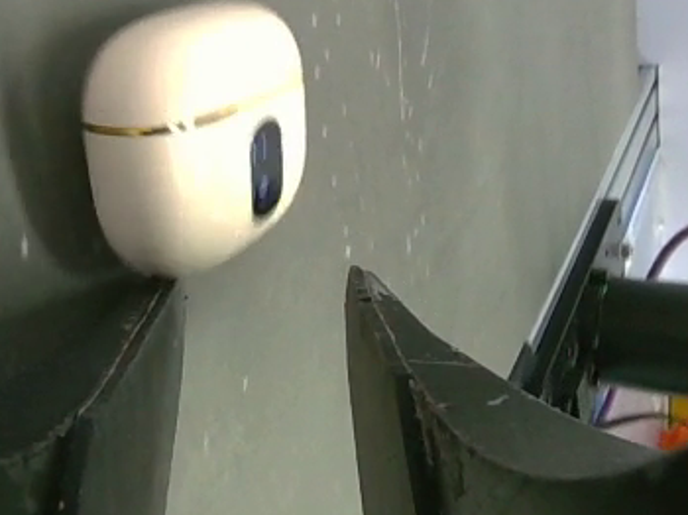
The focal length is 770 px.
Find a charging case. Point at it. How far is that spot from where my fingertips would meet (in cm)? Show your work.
Where the fingertips would meet: pixel (260, 291), depth: about 14.9 cm
Charging case: pixel (195, 103), depth: about 12.1 cm
Forward = object depth - fingertip depth = 12.1 - 14.9 = -2.8 cm
Right of the fingertips: about -1.0 cm
Down from the fingertips: about -3.3 cm
Total distance = sqrt(forward^2 + right^2 + down^2) = sqrt((-2.8)^2 + (-1.0)^2 + (-3.3)^2) = 4.4 cm
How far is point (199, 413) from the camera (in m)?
0.167
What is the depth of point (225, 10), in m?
0.132
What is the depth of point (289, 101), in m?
0.141
